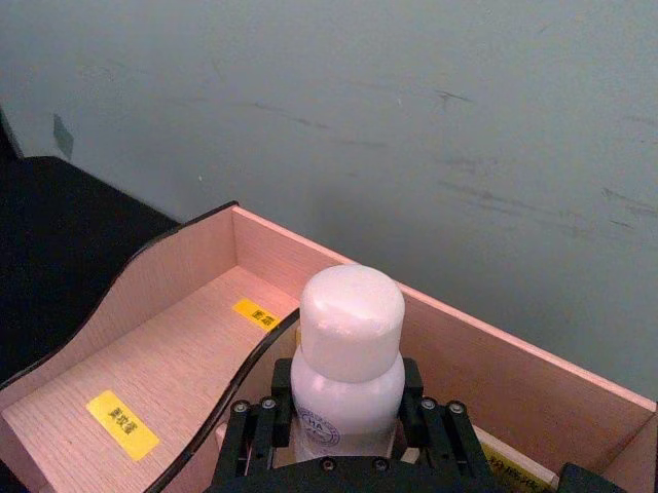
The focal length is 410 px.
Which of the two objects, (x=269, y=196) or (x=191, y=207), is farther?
(x=191, y=207)

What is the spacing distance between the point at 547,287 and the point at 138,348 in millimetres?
276

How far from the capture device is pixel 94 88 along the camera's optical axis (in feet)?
1.698

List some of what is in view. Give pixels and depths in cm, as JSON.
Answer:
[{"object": "white bottle", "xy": [350, 329], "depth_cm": 11.9}]

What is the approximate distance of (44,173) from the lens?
2.080 feet

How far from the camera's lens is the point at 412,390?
0.480 feet

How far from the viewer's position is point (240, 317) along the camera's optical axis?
0.281 meters

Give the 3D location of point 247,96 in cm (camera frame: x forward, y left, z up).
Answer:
(36.5, 7.1, 13.6)

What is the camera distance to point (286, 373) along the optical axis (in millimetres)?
150

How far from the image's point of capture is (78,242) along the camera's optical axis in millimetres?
489

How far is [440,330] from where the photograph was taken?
0.226 metres

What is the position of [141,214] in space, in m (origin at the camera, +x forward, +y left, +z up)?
(0.548, 0.251, 0.044)

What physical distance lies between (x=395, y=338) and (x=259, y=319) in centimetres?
16.9

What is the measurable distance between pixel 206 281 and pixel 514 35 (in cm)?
25.8

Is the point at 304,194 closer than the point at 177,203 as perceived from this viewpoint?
Yes

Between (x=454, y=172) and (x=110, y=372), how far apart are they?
25.6cm

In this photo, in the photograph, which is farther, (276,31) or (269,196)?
(269,196)

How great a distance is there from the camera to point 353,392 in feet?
0.429
